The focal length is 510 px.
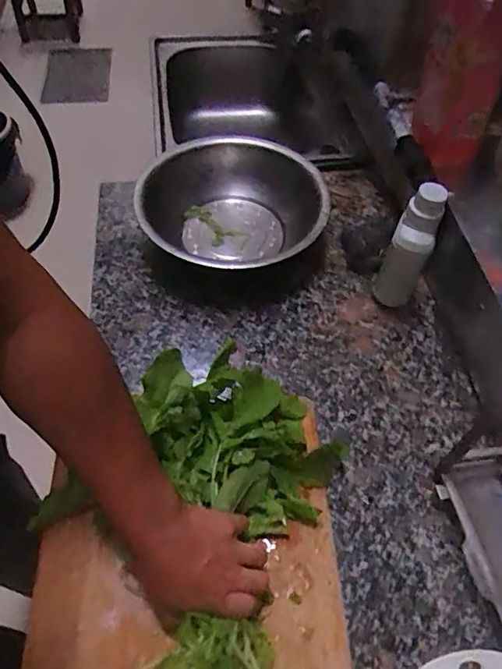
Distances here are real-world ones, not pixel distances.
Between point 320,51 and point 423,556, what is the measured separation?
34.95 inches

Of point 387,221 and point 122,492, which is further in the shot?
point 387,221

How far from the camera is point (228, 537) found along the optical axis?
458mm

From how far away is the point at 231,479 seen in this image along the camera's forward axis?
0.50 metres

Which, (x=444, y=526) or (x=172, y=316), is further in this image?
(x=172, y=316)

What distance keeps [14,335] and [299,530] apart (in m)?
0.34

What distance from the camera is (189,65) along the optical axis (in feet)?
4.27

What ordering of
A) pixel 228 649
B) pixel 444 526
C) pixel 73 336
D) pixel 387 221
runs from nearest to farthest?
pixel 73 336
pixel 228 649
pixel 444 526
pixel 387 221

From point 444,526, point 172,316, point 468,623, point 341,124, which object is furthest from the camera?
point 341,124

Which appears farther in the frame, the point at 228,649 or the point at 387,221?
the point at 387,221

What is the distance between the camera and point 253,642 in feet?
1.52

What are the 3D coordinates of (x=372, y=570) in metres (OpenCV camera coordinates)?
(0.127, 0.246, 0.532)

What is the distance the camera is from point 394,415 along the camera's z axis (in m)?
0.63

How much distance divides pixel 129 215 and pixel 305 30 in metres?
0.47

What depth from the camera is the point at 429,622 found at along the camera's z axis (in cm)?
50.5

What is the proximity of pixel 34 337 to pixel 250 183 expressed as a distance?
538 millimetres

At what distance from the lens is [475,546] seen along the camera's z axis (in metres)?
0.51

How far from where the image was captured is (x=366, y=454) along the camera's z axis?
601 millimetres

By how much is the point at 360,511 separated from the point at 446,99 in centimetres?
59.9

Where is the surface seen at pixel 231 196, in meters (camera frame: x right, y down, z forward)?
(-0.031, -0.220, 0.816)

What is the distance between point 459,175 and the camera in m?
0.70

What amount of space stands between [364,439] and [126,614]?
317 mm

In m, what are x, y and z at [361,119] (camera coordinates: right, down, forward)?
(0.199, -0.388, 0.919)
